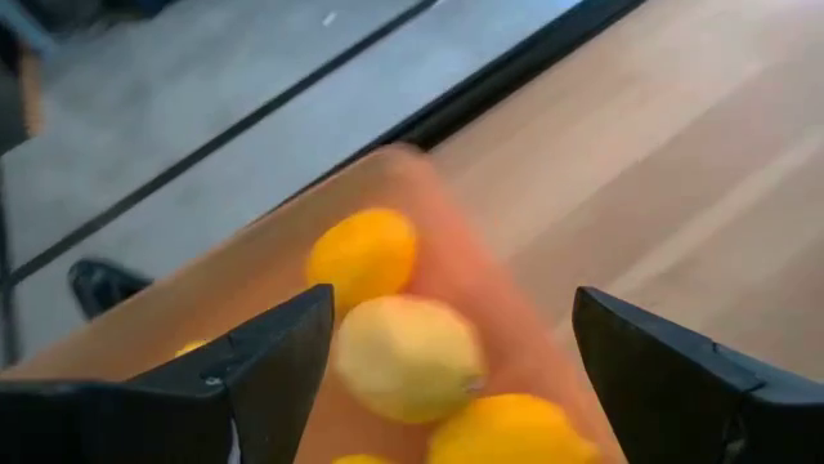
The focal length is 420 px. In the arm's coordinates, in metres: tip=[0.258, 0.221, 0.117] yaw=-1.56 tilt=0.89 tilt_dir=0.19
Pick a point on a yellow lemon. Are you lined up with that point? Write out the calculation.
Yellow lemon: at (362, 257)
Spot straight below the gripper: (480, 372)
Error right in the picture ≈ -0.056 m
Error up in the picture ≈ 0.060 m
Picture right, in the arm's axes = (cos(yaw), sin(yaw)) = (cos(-1.56), sin(-1.56)) = (0.011, -1.000)
Picture up, in the arm's axes = (-sin(yaw), cos(yaw)) = (1.000, 0.011)
Move = error right × picture right + error up × picture up = -0.056 × (0.011, -1.000) + 0.060 × (1.000, 0.011) = (0.059, 0.057) m
Goal = tip + move = (0.258, 0.221) + (0.059, 0.057) = (0.317, 0.278) m
Distance to move = √(0.059² + 0.057²) = 0.082 m
Lined up (within 0.02 m)? 0.082 ≥ 0.02, so no
